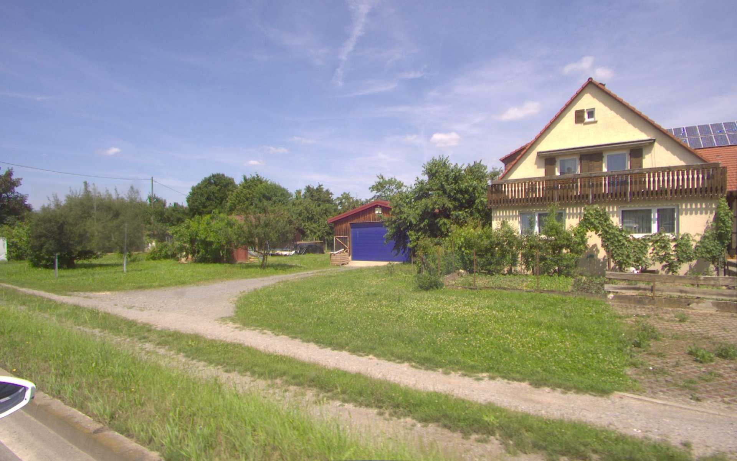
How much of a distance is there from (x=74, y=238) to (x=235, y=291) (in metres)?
10.2

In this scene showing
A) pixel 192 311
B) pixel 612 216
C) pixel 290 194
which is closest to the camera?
pixel 192 311

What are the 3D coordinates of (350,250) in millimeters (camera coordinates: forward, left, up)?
(33337, 1614, -1086)

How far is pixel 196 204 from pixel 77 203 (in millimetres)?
45699

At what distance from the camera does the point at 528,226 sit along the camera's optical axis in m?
18.9

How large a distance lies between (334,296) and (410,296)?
2335 mm

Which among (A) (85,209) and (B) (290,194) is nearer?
(A) (85,209)

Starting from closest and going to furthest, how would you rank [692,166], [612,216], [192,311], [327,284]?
[192,311], [327,284], [692,166], [612,216]

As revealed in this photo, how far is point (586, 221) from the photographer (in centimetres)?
1638

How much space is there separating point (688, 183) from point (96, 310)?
20899mm

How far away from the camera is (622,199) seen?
1635cm

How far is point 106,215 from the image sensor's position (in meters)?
19.4

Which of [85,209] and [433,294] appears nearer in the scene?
[433,294]

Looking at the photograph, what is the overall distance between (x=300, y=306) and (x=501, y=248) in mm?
11114

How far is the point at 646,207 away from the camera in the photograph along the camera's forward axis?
16221 millimetres

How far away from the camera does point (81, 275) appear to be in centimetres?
1800

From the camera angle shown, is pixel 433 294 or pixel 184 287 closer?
pixel 433 294

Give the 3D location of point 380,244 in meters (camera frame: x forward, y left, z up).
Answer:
(31.95, -0.99, -0.54)

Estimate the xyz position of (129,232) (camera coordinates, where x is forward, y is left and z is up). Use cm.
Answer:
(2044, 1298, 25)

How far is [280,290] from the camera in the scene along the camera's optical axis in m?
12.0

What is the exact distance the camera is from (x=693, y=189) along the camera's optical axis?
1686cm

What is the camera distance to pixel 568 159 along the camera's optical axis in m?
19.5

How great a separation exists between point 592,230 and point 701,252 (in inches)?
145
